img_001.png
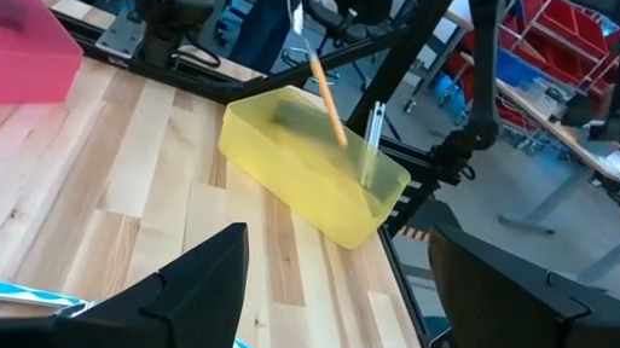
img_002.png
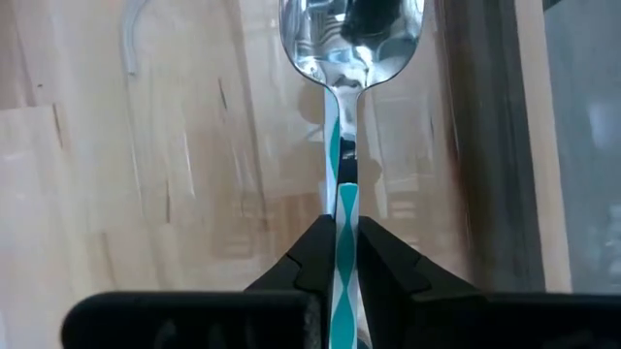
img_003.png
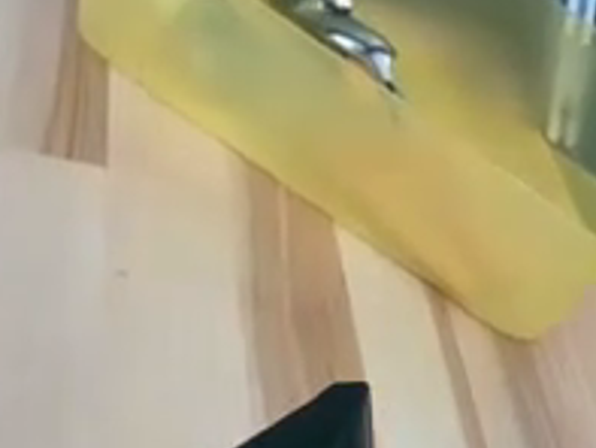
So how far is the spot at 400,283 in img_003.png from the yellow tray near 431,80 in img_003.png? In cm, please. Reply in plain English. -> The actual distance between the spot at 400,283 in img_003.png and the yellow tray near 431,80 in img_003.png is close to 16.9 centimeters.
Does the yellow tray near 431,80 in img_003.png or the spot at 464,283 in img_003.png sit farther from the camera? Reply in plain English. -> Looking at the yellow tray near 431,80 in img_003.png and the spot at 464,283 in img_003.png, the one further back is the yellow tray near 431,80 in img_003.png.
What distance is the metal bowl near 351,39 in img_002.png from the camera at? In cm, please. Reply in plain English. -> The distance between the lens and the metal bowl near 351,39 in img_002.png is 10.1 centimeters.
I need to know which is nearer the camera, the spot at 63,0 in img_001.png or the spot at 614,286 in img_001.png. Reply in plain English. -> Weighing the spot at 63,0 in img_001.png against the spot at 614,286 in img_001.png for camera distance, the nearer is the spot at 63,0 in img_001.png.
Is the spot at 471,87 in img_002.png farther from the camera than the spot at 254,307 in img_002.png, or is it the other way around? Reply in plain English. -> Between the spot at 471,87 in img_002.png and the spot at 254,307 in img_002.png, the greater distance from the camera belongs to the spot at 471,87 in img_002.png.
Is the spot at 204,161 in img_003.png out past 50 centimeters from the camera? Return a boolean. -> False
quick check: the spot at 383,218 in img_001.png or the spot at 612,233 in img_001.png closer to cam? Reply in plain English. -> For the spot at 383,218 in img_001.png versus the spot at 612,233 in img_001.png, closer to the camera is the spot at 383,218 in img_001.png.
